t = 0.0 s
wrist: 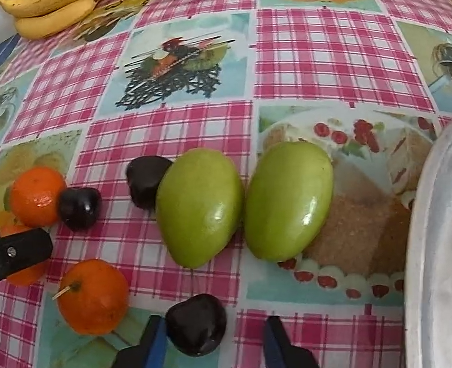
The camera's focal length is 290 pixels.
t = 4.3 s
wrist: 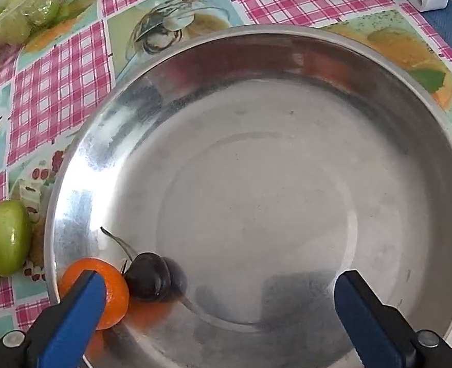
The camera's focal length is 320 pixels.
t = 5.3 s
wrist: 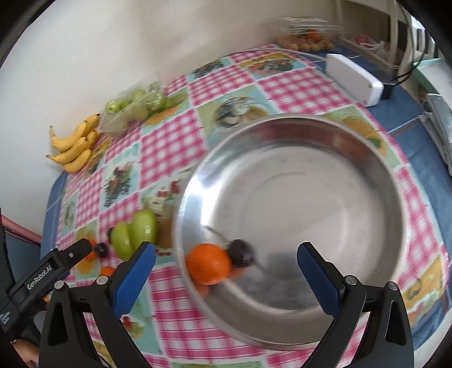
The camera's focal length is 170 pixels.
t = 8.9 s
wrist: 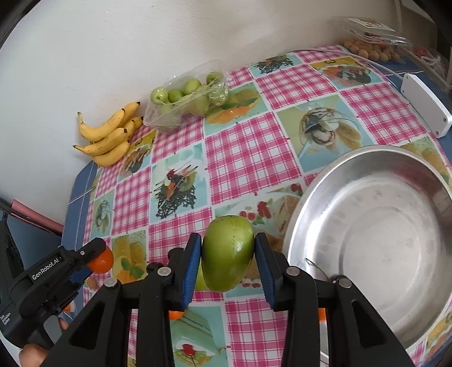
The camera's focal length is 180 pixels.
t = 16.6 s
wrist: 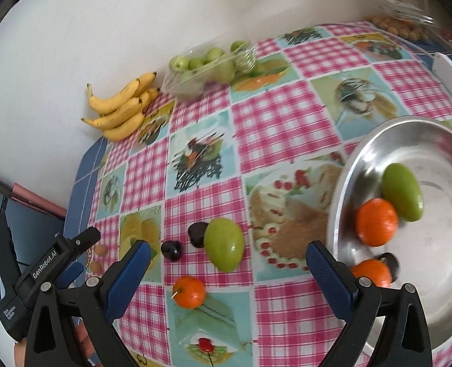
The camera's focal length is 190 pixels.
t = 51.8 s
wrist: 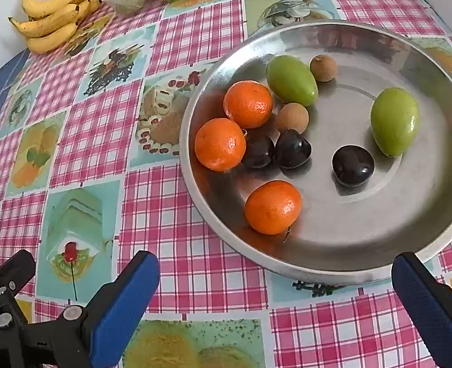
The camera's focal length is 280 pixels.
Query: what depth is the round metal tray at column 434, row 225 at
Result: 14.2 centimetres.
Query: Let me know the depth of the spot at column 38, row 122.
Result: 35.4 centimetres.
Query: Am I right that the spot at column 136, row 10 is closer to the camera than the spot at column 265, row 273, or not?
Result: No.
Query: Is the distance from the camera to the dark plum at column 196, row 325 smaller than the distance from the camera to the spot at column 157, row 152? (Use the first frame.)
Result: Yes.
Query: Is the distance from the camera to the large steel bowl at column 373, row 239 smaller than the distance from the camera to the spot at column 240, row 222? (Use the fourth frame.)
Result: No.
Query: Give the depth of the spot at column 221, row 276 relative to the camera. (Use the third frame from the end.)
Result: 10.4 centimetres.
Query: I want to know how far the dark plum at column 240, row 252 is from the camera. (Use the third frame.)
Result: 15.2 centimetres.
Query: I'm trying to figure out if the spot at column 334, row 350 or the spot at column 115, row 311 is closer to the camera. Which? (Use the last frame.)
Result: The spot at column 115, row 311.
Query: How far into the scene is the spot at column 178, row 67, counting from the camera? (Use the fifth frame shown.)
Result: 32.7 centimetres.
